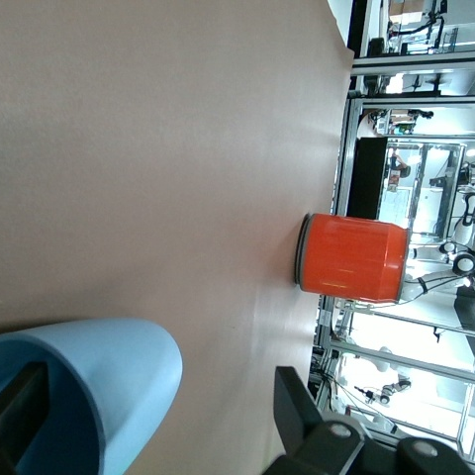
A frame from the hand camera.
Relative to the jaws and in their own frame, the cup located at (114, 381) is 1.9 cm to the left, 0.6 cm up and 0.8 cm back.
